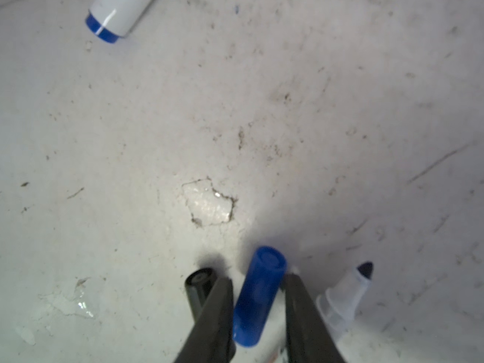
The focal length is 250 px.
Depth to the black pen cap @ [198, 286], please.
Somewhere near 101 mm.
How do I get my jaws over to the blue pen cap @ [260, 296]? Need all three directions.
Move 1 mm right, 1 mm down and 2 mm back.
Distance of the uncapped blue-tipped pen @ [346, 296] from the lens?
The camera is 95 mm from the uncapped blue-tipped pen @ [346, 296].
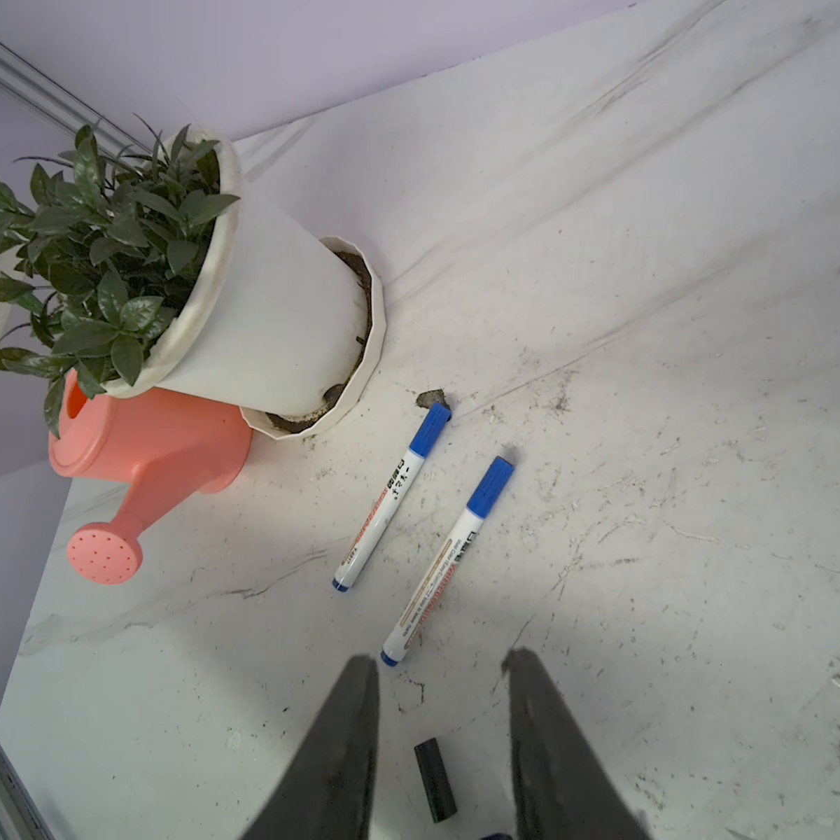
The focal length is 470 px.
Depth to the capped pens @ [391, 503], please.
Somewhere near 311 mm.
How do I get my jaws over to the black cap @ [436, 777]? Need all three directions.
Move 1 mm left, 193 mm down and 84 mm forward.
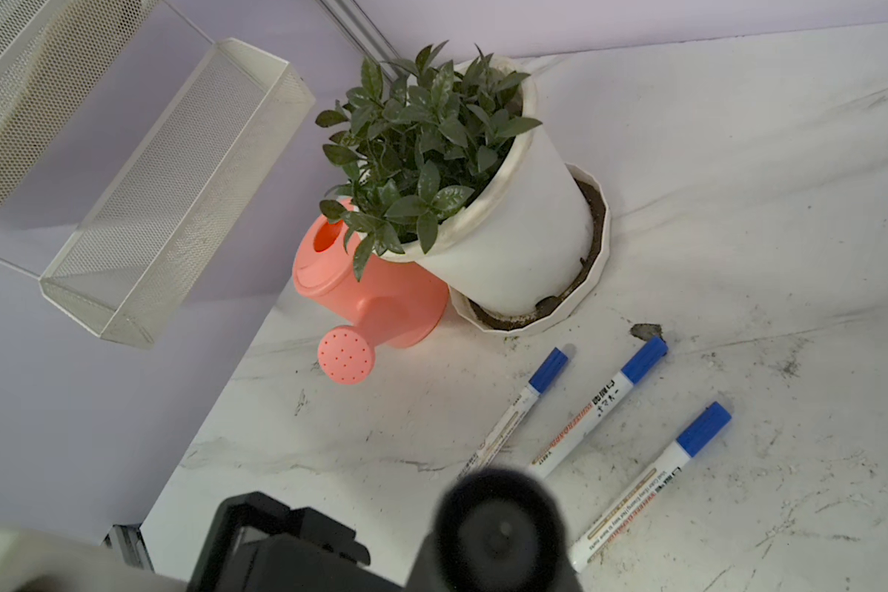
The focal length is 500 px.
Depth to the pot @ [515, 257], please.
Somewhere near 364 mm.
